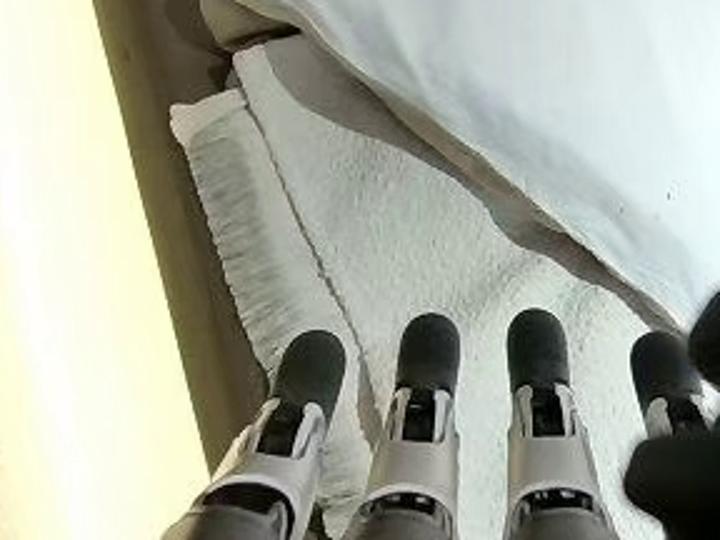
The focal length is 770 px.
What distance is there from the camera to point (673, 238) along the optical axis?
56.7 cm

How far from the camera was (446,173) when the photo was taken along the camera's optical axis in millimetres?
588

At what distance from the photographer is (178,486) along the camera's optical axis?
0.681 m

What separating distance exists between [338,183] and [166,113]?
0.154m

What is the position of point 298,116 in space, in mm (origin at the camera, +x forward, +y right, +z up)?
(611, -45, 121)

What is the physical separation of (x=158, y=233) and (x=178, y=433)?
0.525 feet

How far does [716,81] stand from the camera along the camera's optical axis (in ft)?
2.149

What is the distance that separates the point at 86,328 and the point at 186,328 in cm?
15.6

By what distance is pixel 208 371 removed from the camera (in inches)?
25.14

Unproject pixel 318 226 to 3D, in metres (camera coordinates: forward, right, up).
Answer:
(0.600, -0.028, 0.034)

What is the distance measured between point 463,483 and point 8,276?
44.1 cm

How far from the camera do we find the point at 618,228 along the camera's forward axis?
1.847ft

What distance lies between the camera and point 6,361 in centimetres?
73.0

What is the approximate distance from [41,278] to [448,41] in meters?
0.434

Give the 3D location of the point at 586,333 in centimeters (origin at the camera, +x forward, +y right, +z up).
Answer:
(57.3, 17.2, -4.8)

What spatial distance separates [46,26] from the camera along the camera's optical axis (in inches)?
30.02

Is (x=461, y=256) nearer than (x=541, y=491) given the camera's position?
No

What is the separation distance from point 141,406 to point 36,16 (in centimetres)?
38.2

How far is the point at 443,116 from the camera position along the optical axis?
0.553 m
